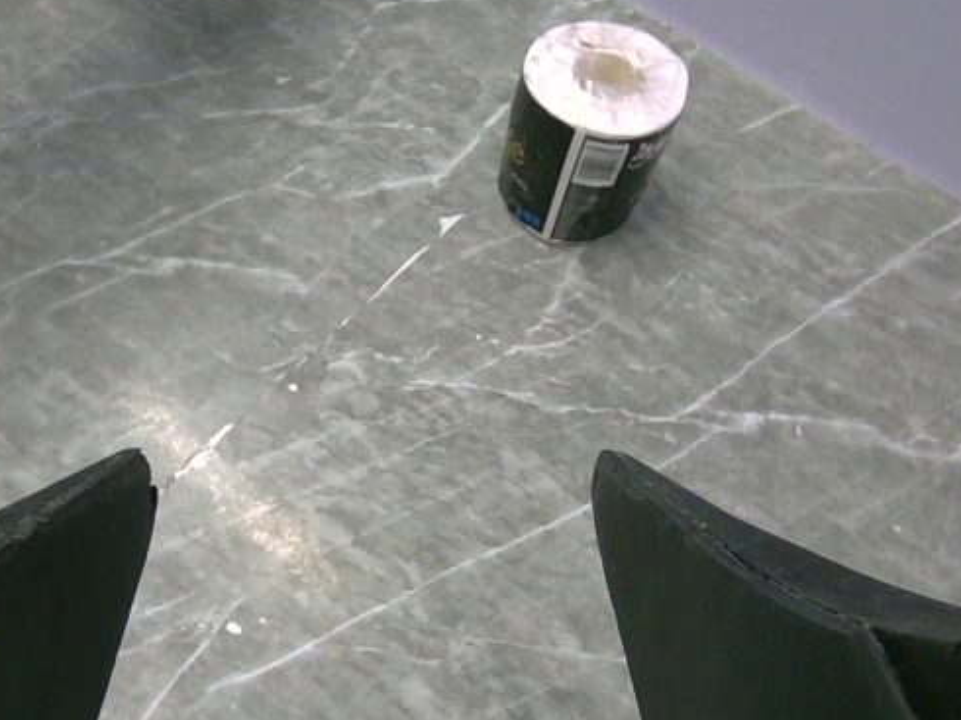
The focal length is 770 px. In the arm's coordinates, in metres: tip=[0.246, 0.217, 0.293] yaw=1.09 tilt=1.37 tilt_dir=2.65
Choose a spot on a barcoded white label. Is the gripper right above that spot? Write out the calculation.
Barcoded white label: pixel (603, 161)
Going straight down, the gripper lands at: (364, 667)
Offset right in the image ≈ 0.135 m
Offset up in the image ≈ 0.275 m
Image right, in the arm's axes = (cos(yaw), sin(yaw)) = (cos(1.09), sin(1.09)) = (0.462, 0.887)
Image up, in the arm's axes = (-sin(yaw), cos(yaw)) = (-0.887, 0.462)
Move = offset right · image right + offset up · image up = 0.135 · (0.462, 0.887) + 0.275 · (-0.887, 0.462) = (-0.182, 0.247) m
Target = tip + move = (0.246, 0.217) + (-0.182, 0.247) = (0.064, 0.464) m
Distance to move = √((-0.182)² + 0.247²) = 0.307 m
Lined up (within 0.02 m)? 0.307 ≥ 0.02, so no
